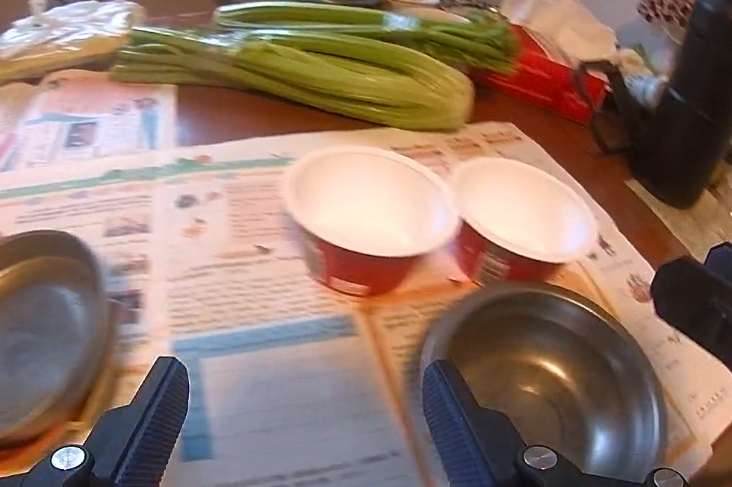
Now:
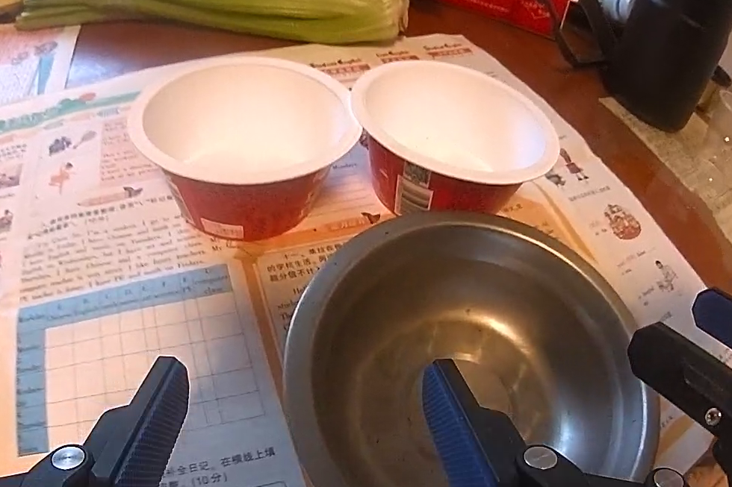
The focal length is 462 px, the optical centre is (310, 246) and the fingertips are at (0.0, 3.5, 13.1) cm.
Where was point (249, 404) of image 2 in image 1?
[376, 420]
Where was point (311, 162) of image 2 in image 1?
[420, 240]
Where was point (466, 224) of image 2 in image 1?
[532, 291]
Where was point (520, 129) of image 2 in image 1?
[570, 218]
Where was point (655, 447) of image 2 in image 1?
[663, 458]
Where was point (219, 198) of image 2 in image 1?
[350, 262]
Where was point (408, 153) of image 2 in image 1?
[492, 235]
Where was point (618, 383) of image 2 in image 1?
[637, 412]
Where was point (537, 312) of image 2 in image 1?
[579, 358]
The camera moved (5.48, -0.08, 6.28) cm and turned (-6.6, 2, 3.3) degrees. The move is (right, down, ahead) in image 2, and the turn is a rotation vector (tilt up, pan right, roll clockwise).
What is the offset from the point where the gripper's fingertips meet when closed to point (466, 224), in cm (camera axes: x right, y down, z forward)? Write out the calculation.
Match in image 1: (532, 291)
Lens distortion: too large to triangulate
Estimated depth ≈ 18.5 cm
Right of the camera ≈ 6.5 cm
Down from the camera ≈ -1.0 cm
From the fingertips = (right, down, depth) − fingertips = (6.5, -1.0, 18.5) − (0.0, 3.5, 13.1) = (6.5, -4.5, 5.4) cm
Between the fingers? no
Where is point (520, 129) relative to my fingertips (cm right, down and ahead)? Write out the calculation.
Match in image 1: (570, 218)
Lens distortion: too large to triangulate
Estimated depth ≈ 22.9 cm
Right of the camera ≈ 11.6 cm
Down from the camera ≈ -6.5 cm
From the fingertips = (right, down, depth) − fingertips = (11.6, -6.5, 22.9) − (0.0, 3.5, 13.1) = (11.6, -10.0, 9.8) cm
Between the fingers? no
